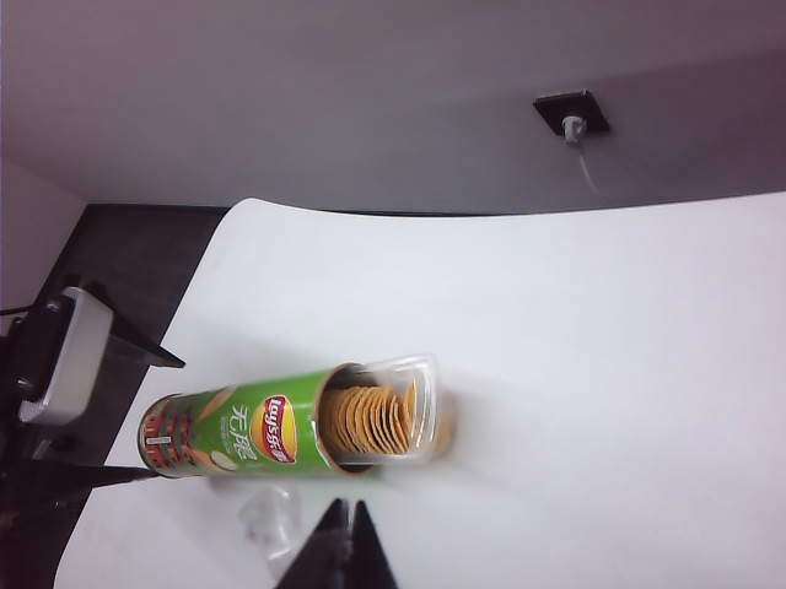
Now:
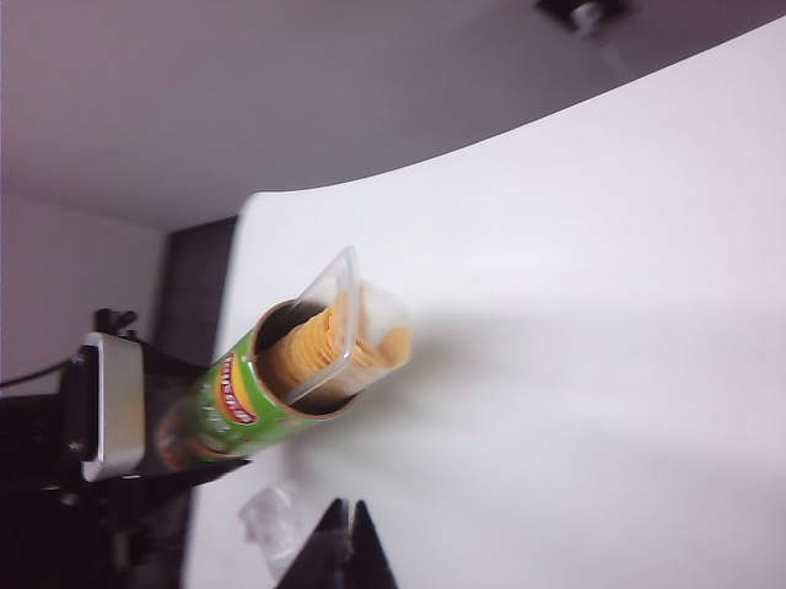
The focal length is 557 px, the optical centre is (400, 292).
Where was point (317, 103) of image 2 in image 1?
[300, 126]
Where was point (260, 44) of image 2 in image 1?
[266, 58]
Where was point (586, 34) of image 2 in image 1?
[569, 142]
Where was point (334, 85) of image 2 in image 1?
[324, 115]
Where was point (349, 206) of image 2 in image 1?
[348, 239]
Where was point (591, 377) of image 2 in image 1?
[561, 441]
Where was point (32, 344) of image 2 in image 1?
out of view
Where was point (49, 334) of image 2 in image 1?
out of view
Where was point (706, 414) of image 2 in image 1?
[655, 489]
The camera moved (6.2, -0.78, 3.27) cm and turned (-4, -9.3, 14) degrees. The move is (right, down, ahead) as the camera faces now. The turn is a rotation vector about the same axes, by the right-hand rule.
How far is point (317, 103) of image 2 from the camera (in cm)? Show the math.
Match in image 1: (300, 126)
Lens distortion: small
With the camera's turn undone = (300, 126) rotated by (4, 9.3, -14) degrees = (348, 106)
Parallax in x = 348 − 317 = 31 px
Pixels from centre = 348 − 400 = -52 px
Depth = (focal length × move right − pixels from centre × move ahead) / parallax = (557 × 6.2 − (-52) × 3.27) / 31 = (3453.4 − (-170.04)) / 31 = 3623.44 / 31 = 116.9 cm
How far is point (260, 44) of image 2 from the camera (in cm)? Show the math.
Match in image 1: (266, 58)
Lens distortion: small
With the camera's turn undone = (266, 58) rotated by (4, 9.3, -14) degrees = (299, 49)
Parallax in x = 299 − 260 = 39 px
Pixels from centre = 299 − 400 = -101 px
Depth = (focal length × move right − pixels from centre × move ahead) / parallax = (557 × 6.2 − (-101) × 3.27) / 39 = (3453.4 − (-330.27)) / 39 = 3783.67 / 39 = 97.0 cm
